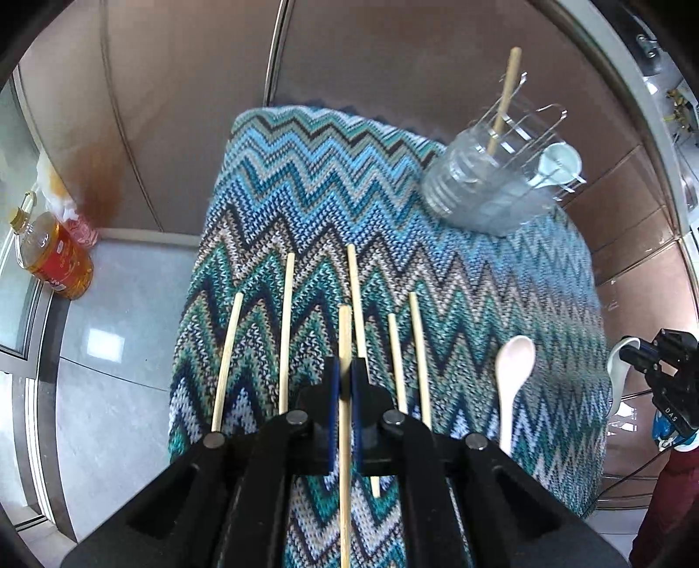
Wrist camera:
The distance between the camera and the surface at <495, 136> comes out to 16 centimeters.
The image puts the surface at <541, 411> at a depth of 22 centimeters.
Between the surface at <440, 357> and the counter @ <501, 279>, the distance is 13 centimeters.
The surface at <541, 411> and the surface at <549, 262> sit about 21 centimeters from each other.
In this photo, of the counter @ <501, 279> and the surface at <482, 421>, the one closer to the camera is the surface at <482, 421>.
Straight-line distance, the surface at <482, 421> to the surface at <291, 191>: 26 centimeters.
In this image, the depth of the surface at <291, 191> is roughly 21 centimeters.
